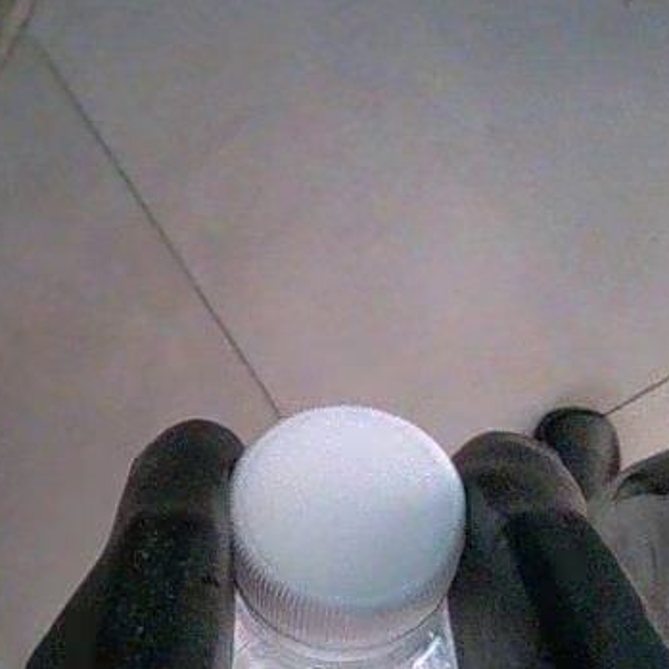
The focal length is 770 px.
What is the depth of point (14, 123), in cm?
64.2
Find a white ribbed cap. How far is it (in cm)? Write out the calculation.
Pixel: (346, 499)
Edge pixels: (347, 407), (347, 650)
Size in pixels = 650 - 407 = 243 px
Physical size: about 2.8 cm
Distance from the camera = focal length * physical size / size in pixels = 770 * 2.8 / 243 = 8.9 cm
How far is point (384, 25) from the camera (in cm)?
57.6
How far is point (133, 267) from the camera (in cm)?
64.6
